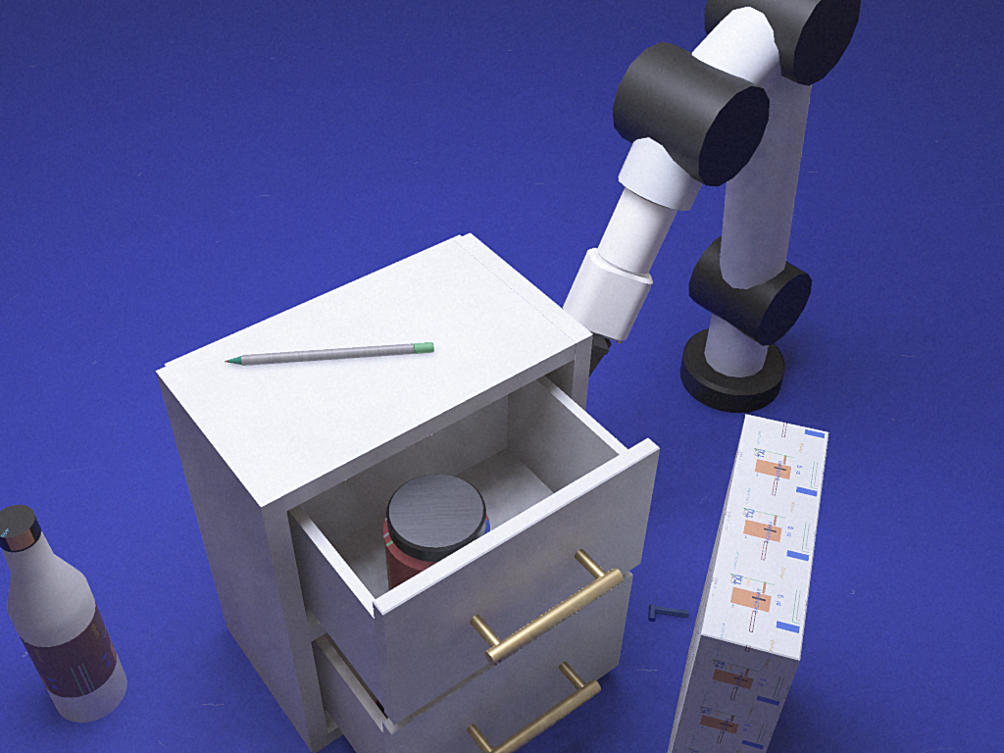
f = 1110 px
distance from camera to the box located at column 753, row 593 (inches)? 26.5
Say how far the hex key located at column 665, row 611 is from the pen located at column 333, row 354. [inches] 16.5
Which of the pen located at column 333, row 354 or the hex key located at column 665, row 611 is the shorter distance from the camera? pen
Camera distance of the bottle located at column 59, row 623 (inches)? 33.0
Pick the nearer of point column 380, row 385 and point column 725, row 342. point column 380, row 385
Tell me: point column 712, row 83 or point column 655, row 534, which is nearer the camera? point column 712, row 83
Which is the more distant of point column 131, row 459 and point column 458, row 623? point column 131, row 459
